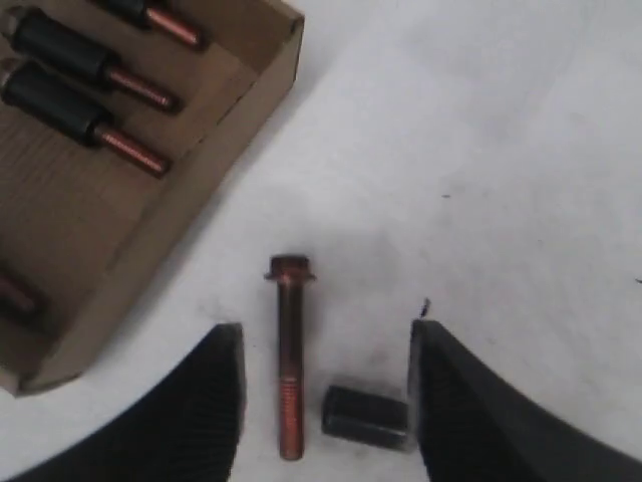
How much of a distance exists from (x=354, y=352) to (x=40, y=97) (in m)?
0.167

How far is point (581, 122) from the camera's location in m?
0.271

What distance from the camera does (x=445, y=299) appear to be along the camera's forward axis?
229mm

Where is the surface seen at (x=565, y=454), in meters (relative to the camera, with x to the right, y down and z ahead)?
(0.032, 0.031, 0.066)

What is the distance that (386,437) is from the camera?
0.191m

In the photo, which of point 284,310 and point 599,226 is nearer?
point 284,310

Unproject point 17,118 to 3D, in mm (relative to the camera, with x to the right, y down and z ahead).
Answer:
(-135, -45, 221)

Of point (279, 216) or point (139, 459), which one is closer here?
point (139, 459)

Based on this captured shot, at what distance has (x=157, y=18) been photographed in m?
0.224

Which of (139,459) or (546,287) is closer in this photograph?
(139,459)

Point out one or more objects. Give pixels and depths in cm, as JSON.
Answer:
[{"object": "copper-coloured flanged bolt", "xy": [291, 363], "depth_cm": 19.6}, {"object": "short black cylindrical sleeve", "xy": [366, 416], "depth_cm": 19.4}]

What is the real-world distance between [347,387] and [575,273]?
12.4 centimetres

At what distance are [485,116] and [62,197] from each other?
0.681 feet

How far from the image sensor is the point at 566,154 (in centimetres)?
26.3

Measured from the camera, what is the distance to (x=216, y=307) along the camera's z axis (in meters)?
0.213

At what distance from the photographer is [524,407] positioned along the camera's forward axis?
0.260 ft

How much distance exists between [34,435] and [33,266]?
6.4 centimetres

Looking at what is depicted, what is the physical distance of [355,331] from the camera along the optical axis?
0.716 ft
